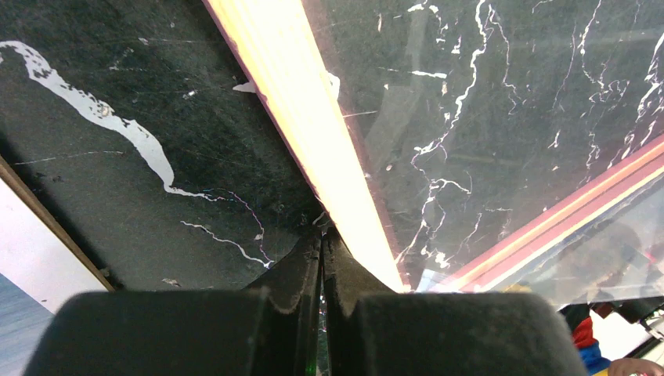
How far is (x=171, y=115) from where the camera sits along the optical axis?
89mm

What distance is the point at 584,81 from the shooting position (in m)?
0.171

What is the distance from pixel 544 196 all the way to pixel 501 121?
122 millimetres

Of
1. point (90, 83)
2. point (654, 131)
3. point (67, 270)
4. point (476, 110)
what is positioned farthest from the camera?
point (654, 131)

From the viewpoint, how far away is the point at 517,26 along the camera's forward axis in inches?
4.94

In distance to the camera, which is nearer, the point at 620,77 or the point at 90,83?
the point at 90,83

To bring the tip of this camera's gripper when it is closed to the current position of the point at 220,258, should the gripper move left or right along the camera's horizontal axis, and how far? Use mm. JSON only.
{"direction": "left", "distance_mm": 39}

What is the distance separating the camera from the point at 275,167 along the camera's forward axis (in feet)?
0.381

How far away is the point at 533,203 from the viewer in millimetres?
247

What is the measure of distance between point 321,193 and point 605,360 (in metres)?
1.292

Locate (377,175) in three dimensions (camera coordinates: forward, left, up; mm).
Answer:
(143, -22, 7)

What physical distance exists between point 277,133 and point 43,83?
5.8 centimetres

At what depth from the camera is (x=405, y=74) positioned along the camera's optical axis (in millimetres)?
115

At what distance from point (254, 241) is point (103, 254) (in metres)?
0.051

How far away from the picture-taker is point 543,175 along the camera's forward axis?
0.224m

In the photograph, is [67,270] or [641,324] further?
[641,324]

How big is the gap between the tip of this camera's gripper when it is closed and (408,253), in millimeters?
79

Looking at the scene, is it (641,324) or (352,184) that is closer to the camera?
(352,184)

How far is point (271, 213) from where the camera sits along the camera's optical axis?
0.130 metres

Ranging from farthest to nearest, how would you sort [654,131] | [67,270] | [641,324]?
1. [641,324]
2. [654,131]
3. [67,270]

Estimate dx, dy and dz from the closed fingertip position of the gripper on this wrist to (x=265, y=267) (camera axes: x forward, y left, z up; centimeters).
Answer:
(0.1, 2.4, -1.6)

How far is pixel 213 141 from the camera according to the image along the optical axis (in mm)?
99

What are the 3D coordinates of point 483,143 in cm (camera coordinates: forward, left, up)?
(16.5, -7.7, 2.3)

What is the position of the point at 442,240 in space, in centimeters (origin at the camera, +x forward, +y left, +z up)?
(21.5, -7.4, -3.1)

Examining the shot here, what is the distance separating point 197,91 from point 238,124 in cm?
1.5

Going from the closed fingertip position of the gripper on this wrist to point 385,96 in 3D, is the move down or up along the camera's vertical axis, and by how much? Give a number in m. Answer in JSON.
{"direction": "up", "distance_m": 0.051}

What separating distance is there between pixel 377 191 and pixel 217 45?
91mm
